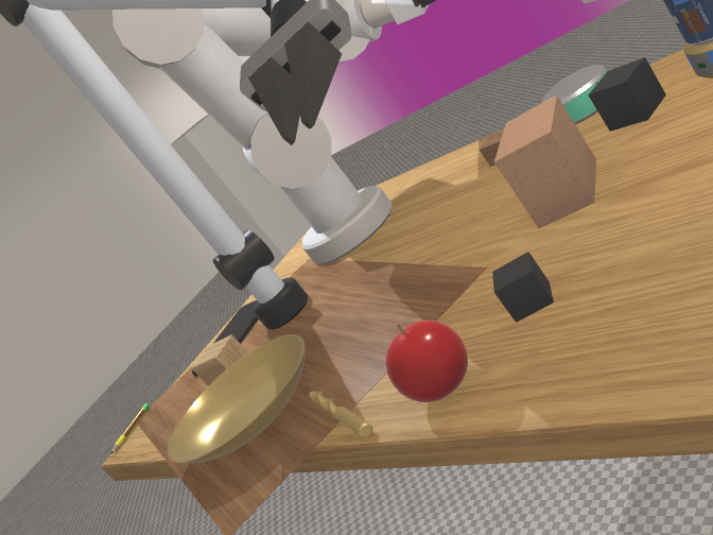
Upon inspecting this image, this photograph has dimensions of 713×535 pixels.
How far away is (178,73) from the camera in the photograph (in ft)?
3.175

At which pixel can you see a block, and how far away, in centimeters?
(219, 359), 88.2 centimeters

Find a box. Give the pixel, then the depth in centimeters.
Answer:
[548, 162], 67.7 centimeters

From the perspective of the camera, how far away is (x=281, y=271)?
117.7cm

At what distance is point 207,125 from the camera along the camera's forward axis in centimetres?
285.8

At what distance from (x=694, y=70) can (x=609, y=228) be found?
249mm

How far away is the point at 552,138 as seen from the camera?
66.3 cm

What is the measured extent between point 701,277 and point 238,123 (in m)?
0.655

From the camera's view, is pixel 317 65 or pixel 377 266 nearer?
pixel 317 65

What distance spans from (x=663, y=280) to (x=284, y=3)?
0.405 metres

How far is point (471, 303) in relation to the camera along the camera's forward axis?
680 millimetres

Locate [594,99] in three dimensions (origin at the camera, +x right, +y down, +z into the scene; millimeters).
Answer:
(247, -175, 780)

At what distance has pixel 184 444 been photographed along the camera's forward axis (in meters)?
0.786

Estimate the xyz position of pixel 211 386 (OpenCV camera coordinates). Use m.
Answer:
(-0.161, 0.133, 0.848)

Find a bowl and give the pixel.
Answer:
(239, 402)

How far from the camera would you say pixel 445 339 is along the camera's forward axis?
55.9 centimetres

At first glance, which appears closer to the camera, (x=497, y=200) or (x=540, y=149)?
(x=540, y=149)

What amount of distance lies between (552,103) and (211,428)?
1.577ft

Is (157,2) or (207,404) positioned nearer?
(157,2)

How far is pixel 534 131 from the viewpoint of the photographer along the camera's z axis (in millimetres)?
688
